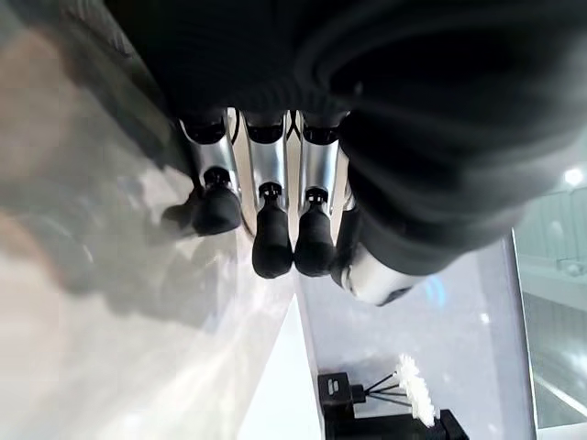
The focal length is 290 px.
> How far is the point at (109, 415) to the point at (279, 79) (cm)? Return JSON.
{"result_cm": 9}
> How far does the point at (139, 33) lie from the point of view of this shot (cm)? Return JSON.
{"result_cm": 6}
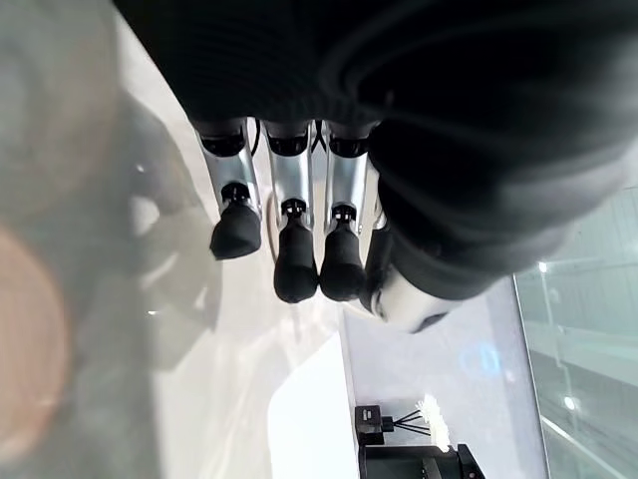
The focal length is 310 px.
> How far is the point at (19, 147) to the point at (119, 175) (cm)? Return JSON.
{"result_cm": 3}
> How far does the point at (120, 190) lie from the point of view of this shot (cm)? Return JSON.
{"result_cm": 13}
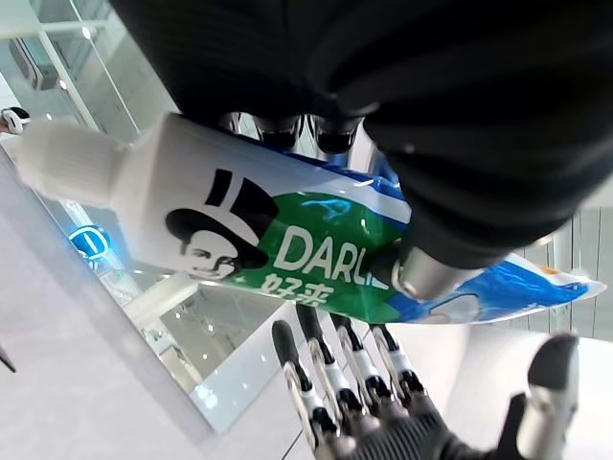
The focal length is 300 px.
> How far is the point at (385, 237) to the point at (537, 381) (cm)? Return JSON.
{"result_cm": 7}
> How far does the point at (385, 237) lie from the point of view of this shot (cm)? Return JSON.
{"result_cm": 11}
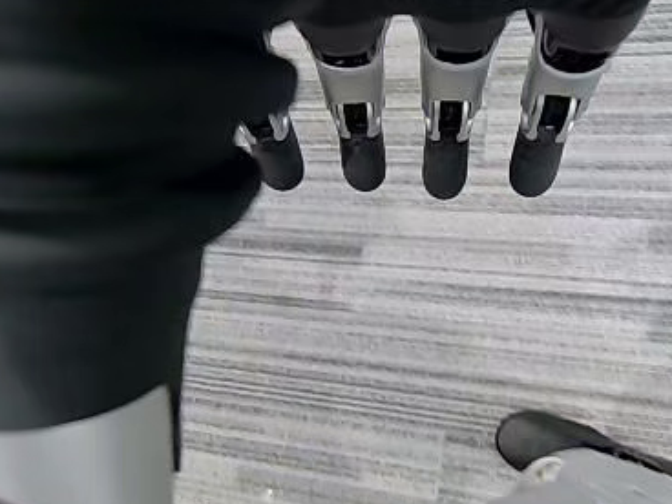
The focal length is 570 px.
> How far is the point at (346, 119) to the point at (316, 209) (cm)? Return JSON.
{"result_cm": 51}
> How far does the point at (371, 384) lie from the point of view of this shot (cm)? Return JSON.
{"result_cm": 61}
